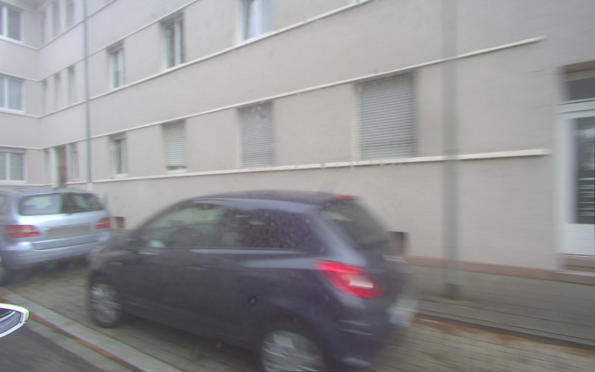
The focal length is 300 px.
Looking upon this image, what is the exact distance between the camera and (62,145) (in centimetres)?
1323

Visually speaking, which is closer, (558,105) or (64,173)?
(558,105)

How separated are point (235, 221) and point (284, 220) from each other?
57 centimetres

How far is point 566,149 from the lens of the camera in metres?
4.61

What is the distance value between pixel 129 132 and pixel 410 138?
9092 mm

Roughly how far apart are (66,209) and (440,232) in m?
7.07

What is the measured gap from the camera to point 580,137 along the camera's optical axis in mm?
4524

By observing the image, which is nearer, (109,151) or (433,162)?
(433,162)

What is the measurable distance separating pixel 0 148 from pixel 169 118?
9.82 metres

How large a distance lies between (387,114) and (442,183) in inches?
63.5

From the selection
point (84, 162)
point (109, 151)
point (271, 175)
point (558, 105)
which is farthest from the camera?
point (84, 162)

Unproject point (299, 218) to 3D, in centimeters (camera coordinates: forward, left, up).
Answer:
(231, -1, -19)

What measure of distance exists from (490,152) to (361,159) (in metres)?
2.17

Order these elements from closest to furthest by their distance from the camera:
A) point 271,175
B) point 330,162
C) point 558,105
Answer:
point 558,105 → point 330,162 → point 271,175

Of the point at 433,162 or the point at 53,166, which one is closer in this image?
the point at 433,162

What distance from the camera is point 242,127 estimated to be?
7687 millimetres

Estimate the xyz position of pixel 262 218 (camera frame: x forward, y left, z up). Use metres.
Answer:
(2.40, 0.28, -0.20)

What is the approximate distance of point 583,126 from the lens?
447cm

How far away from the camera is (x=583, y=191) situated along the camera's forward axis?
178 inches

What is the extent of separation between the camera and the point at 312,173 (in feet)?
21.4

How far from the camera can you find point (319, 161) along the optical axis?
640 centimetres

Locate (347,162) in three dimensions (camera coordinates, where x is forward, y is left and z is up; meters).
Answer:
(6.06, -1.00, 0.55)

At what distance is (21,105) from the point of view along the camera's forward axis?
542 inches
